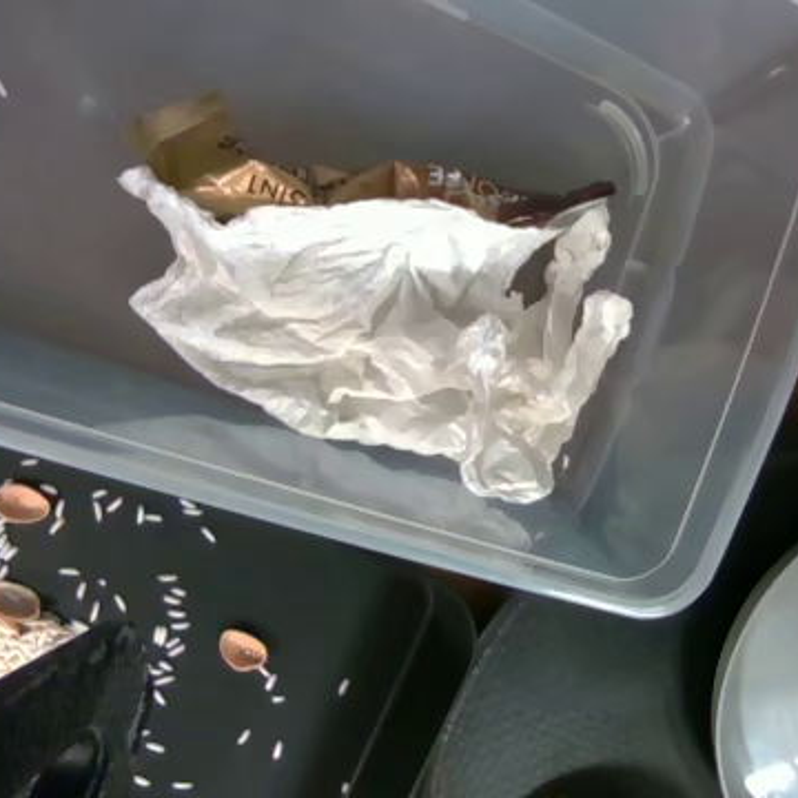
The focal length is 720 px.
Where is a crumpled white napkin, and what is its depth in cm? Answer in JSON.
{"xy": [371, 333], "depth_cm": 24.5}
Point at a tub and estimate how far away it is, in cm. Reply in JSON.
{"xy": [765, 333], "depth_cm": 20.2}
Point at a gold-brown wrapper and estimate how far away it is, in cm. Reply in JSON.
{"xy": [346, 182], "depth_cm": 23.5}
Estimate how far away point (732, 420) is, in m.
0.203
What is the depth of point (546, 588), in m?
0.191
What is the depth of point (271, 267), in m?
0.234
